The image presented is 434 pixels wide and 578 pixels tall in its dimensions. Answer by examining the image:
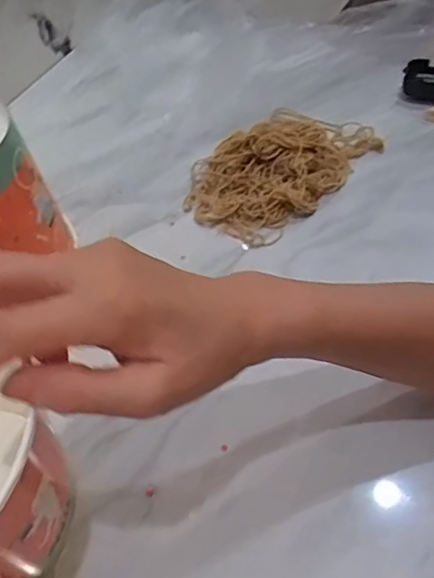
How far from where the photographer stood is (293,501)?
0.40 meters

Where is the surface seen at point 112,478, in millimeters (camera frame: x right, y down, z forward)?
(-72, 131, 410)

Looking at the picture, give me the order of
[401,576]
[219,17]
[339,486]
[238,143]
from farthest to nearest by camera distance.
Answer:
[219,17], [238,143], [339,486], [401,576]

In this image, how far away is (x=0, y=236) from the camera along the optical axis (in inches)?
17.54

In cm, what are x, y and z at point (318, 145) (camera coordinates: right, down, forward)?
(9.7, -13.7, 58.1)

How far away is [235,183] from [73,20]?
37.2 centimetres

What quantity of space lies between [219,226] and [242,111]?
0.19m

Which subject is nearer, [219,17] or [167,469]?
[167,469]

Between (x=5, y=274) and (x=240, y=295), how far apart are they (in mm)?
111

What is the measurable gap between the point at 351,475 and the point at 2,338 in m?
0.26

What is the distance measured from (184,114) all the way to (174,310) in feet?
1.48

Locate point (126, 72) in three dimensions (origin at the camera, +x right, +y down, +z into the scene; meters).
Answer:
(-0.105, -0.252, 0.705)

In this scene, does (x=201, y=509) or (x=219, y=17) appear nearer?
(x=201, y=509)

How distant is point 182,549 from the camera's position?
0.38 m

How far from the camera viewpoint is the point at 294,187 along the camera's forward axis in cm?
55.5

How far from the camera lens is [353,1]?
1179 mm

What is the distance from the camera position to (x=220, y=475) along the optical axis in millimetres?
409

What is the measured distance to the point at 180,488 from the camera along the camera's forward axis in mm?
403

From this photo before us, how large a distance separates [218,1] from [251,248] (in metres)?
0.36

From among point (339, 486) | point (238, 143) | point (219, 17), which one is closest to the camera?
point (339, 486)

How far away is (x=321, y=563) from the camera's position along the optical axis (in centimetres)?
37.0

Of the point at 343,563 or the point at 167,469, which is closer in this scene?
the point at 343,563

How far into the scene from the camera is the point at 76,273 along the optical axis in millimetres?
259
